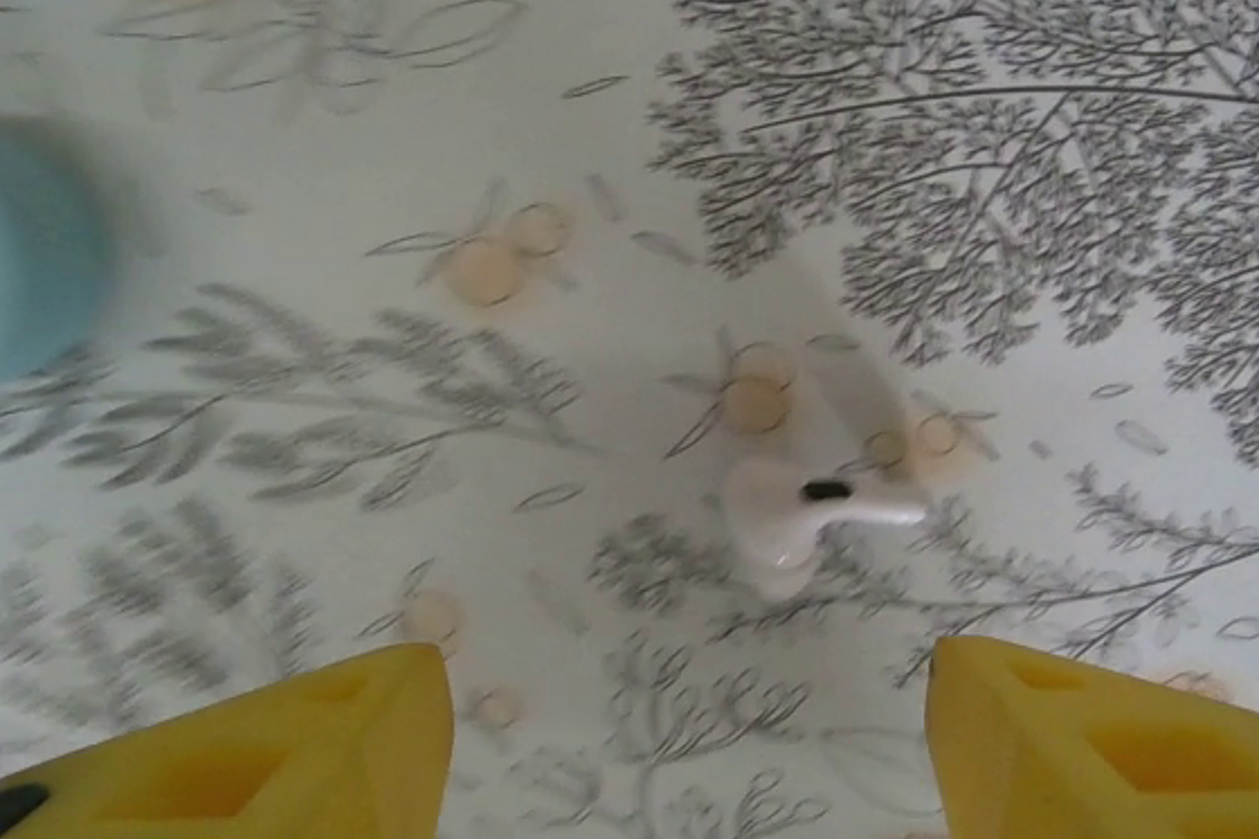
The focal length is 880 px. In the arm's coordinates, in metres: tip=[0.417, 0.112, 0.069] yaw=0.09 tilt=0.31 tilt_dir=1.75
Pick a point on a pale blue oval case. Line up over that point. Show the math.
Pale blue oval case: at (30, 226)
Spot straight below the gripper: (694, 522)
Error right in the picture ~ -0.091 m
Error up in the picture ~ 0.050 m
Picture right, in the arm's axes = (cos(yaw), sin(yaw)) = (cos(0.09), sin(0.09)) = (0.996, 0.090)
Picture up, in the arm's axes = (-sin(yaw), cos(yaw)) = (-0.090, 0.996)
Move = error right * picture right + error up * picture up = -0.091 * (0.996, 0.090) + 0.050 * (-0.090, 0.996) = (-0.095, 0.042) m
Target = tip + move = (0.417, 0.112) + (-0.095, 0.042) = (0.322, 0.154) m
Distance to move = sqrt((-0.095)**2 + 0.042**2) = 0.104 m
Lined up to begin with (within 0.02 m)? 0.104 >= 0.02, so no
